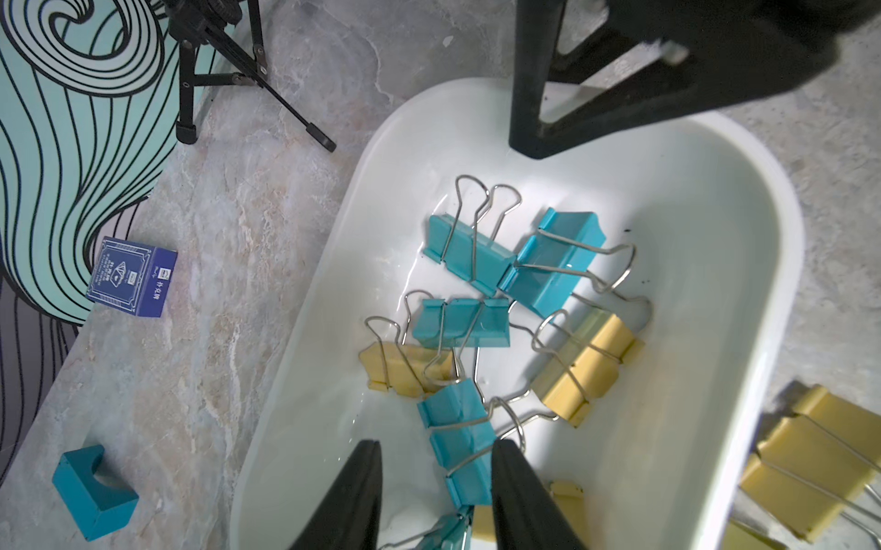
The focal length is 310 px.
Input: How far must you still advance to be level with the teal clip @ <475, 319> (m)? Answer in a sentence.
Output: The teal clip @ <475, 319> lies ahead of the gripper tips, along the gripper axis, by 0.081 metres.
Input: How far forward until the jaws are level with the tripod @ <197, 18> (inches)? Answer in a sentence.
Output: The gripper's remaining advance to be level with the tripod @ <197, 18> is 8.1 inches.
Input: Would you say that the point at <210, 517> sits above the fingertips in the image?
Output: No.
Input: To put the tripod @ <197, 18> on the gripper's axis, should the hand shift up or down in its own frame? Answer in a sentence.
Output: In the gripper's frame, pointing straight at the tripod @ <197, 18> requires the gripper to move up.
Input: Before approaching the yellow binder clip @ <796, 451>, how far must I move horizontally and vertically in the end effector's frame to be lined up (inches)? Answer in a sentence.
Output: The alignment correction needed for the yellow binder clip @ <796, 451> in the end effector's frame is 5.7 inches right and 0.9 inches down.
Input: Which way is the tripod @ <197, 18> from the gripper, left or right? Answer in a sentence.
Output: Compared with the jaws, the tripod @ <197, 18> is off to the left.
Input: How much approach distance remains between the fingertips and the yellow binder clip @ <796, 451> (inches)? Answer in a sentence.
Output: The forward offset of the yellow binder clip @ <796, 451> from the gripper's fingertips along the gripper's axis is 0.7 inches.
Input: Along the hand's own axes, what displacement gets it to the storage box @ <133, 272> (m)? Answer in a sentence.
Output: The TCP reaches the storage box @ <133, 272> after a tool-frame translation of 0.276 metres left, 0.032 metres down and 0.193 metres forward.
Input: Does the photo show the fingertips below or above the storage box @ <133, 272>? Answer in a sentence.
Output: In the photo, the fingertips are below the storage box @ <133, 272>.
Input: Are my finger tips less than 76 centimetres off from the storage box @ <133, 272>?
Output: Yes.
